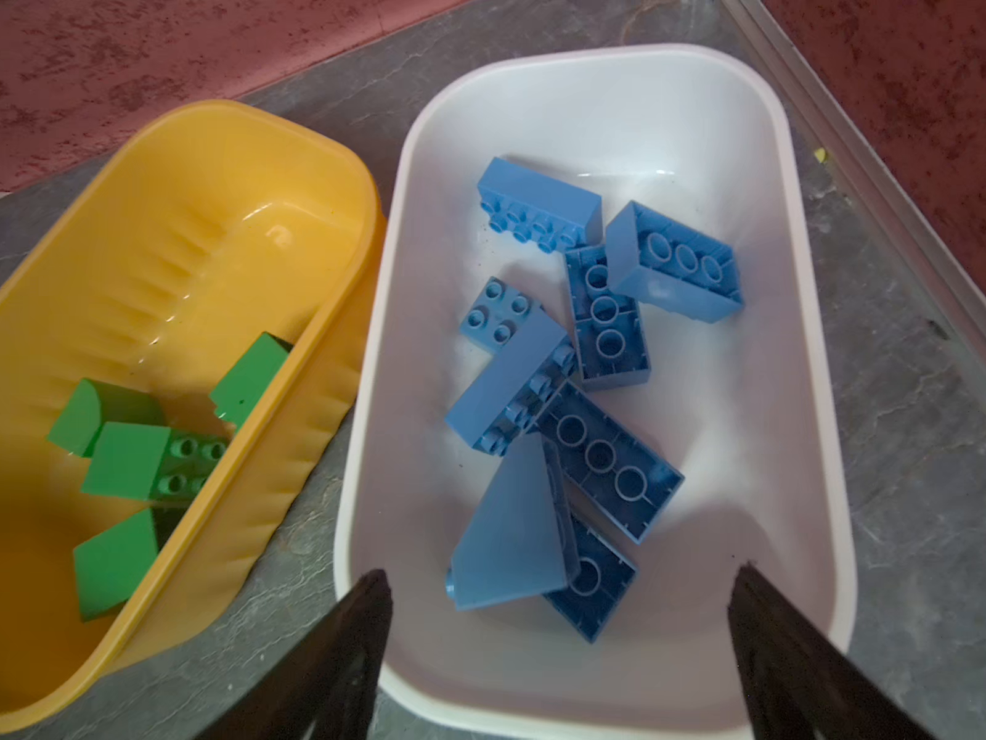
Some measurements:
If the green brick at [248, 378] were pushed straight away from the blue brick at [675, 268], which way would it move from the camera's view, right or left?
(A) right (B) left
(B) left
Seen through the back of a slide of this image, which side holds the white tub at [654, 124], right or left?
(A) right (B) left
(B) left
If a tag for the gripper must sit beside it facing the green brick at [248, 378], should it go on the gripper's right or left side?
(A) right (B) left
(B) left
